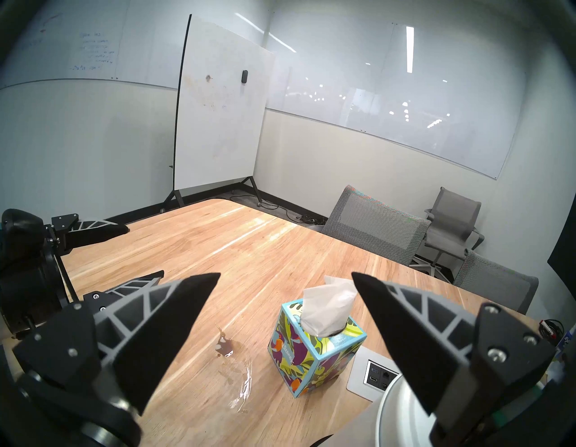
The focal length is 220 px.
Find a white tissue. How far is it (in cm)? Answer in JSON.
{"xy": [330, 305], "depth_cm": 31.1}
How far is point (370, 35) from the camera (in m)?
1.952
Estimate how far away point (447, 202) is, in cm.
196.9
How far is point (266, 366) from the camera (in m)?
0.388
